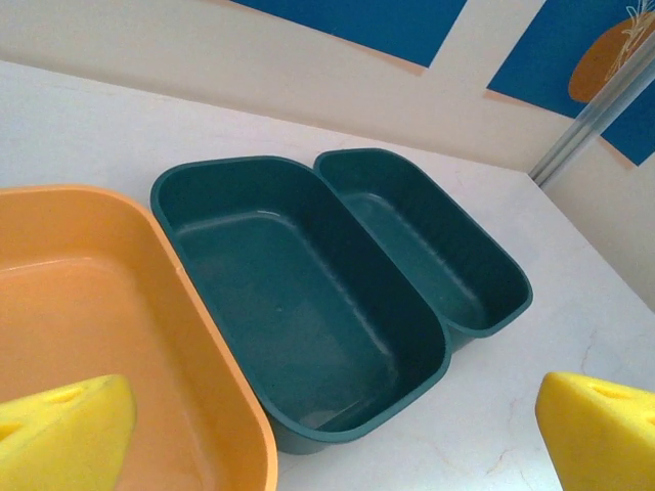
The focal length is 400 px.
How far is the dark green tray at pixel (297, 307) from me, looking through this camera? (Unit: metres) That's 0.349 metres.
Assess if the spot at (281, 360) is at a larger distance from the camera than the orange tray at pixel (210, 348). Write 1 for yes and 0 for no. 1
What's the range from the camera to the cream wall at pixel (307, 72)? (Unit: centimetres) Roughly 55.1 centimetres from the viewpoint.
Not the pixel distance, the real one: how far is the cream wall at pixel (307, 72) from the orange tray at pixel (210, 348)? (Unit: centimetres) Around 43.7 centimetres.
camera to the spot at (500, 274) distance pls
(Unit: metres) The depth is 0.433 metres.
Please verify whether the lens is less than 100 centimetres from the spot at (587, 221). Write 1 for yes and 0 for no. 1
